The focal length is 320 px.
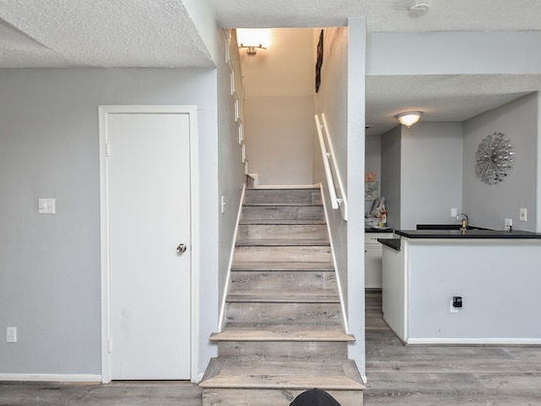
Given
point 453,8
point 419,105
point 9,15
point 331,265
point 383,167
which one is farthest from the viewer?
point 383,167

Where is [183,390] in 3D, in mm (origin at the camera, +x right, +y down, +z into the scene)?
(-591, 1273, 2212)

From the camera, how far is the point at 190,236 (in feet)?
7.53

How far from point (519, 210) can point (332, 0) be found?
8.54 feet

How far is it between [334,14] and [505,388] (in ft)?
9.10

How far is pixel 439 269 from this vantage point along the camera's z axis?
2.78 metres

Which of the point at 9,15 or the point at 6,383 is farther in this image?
the point at 6,383

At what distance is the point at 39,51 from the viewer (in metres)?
2.06

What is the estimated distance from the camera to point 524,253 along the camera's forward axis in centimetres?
272

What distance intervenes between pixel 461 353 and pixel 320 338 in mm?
1369

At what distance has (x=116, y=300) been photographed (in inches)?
91.4

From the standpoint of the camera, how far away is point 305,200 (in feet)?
11.9

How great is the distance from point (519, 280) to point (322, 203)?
1860 mm

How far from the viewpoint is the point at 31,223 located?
93.0 inches

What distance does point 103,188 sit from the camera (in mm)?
2309

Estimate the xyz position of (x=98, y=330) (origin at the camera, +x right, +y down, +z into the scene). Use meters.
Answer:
(-1.22, 0.91, 2.34)

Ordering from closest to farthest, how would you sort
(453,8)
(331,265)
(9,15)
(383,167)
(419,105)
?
1. (9,15)
2. (453,8)
3. (331,265)
4. (419,105)
5. (383,167)

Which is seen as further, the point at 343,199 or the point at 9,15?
the point at 343,199

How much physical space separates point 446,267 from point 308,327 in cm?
140

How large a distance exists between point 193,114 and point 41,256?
4.88 feet

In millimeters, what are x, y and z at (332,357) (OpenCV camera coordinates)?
(420, 1039, 2154)

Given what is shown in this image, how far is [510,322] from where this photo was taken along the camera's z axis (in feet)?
8.95

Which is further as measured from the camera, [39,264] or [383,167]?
[383,167]
